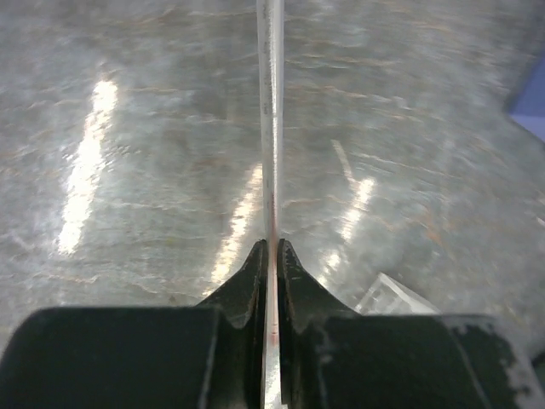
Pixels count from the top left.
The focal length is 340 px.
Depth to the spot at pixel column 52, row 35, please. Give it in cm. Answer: approximately 16.7 cm
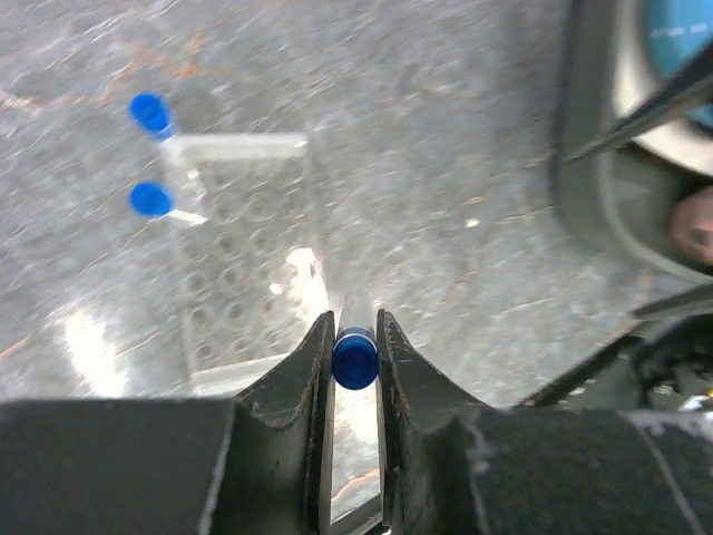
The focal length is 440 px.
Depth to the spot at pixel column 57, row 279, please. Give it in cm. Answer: approximately 22.4 cm
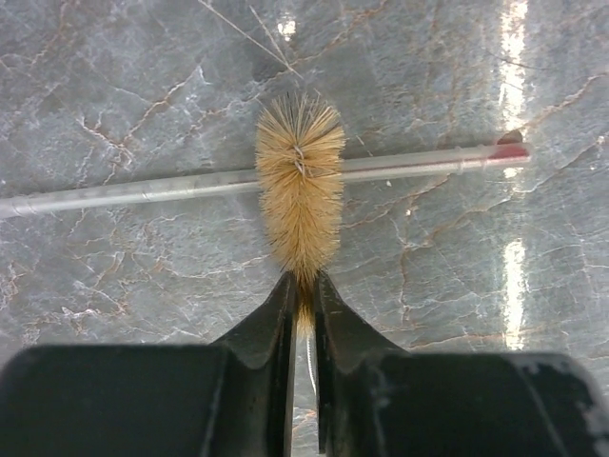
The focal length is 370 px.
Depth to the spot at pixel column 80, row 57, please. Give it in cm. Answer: approximately 11.6 cm
